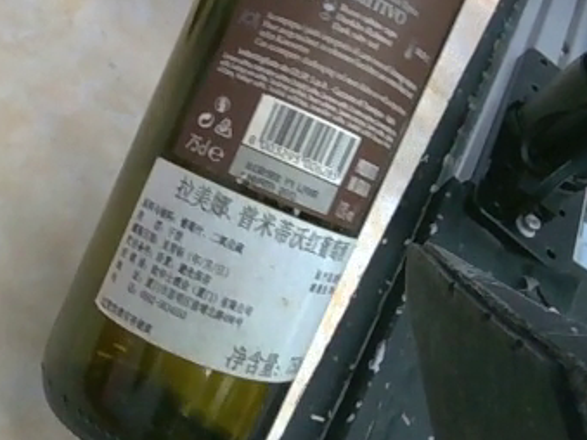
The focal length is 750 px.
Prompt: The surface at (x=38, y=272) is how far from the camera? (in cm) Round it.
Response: 27 cm

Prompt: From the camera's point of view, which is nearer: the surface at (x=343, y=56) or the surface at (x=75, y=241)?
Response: the surface at (x=343, y=56)

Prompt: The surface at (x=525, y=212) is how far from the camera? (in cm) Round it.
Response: 45 cm

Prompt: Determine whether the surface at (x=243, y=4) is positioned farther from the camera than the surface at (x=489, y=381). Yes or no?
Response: yes

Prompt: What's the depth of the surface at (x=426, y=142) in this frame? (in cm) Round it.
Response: 46 cm

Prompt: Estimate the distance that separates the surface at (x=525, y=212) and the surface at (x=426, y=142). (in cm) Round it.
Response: 7 cm

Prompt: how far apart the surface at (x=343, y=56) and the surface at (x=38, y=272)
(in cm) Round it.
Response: 15 cm

